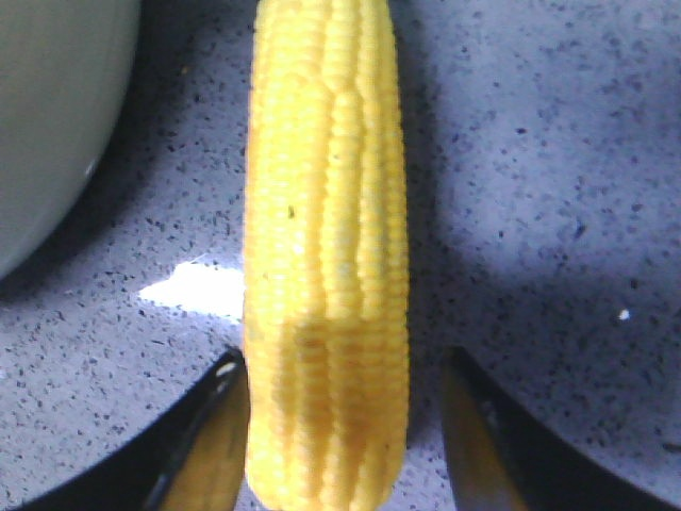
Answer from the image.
1. On the wrist camera, does the arm need to shift up or down to be pointed dead at the corn located at [325, 244]?
Up.
2. In which direction and by how much should the end effector translate sideways to align with the corn located at [325, 244], in mm? No need to be exact.
Left by 5 mm.
3. In the approach direction, what's the distance between the fingertips and the corn located at [325, 244], in mm? No need to be exact.
About 21 mm.
